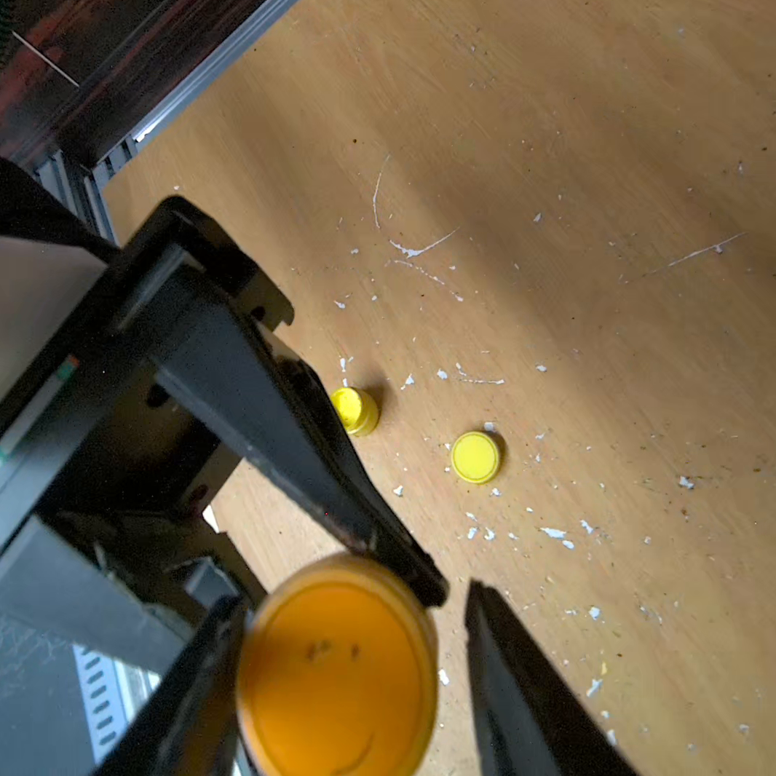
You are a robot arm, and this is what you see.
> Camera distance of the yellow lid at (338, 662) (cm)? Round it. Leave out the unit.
8
